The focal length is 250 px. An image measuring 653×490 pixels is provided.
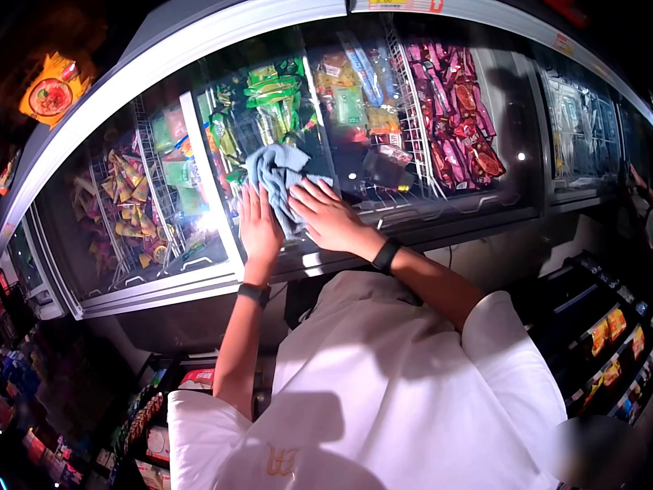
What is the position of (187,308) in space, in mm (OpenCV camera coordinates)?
(-1230, 553, 1932)

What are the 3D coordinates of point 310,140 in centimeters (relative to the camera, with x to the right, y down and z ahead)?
(-3.9, -28.6, 64.2)

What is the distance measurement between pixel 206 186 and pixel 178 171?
0.249 meters

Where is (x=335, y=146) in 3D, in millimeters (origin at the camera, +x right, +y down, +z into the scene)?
(30, -292, 706)

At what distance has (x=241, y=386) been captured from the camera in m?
0.355

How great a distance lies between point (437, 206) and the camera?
0.588 m

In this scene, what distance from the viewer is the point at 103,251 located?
2.561 ft

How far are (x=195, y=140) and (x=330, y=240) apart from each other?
1.193 feet

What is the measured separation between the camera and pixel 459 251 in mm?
1389

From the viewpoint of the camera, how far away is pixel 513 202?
58.1 cm

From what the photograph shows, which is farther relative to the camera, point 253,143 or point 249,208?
point 253,143

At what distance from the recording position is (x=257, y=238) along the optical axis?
0.488 m

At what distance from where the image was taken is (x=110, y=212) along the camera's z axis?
0.706 m

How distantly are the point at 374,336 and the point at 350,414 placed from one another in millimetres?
128

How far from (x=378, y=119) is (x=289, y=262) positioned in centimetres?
51.2

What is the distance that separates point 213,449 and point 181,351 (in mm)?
2076

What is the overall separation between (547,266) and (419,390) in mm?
2236

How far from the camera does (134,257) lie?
77.4 centimetres

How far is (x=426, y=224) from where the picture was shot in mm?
597
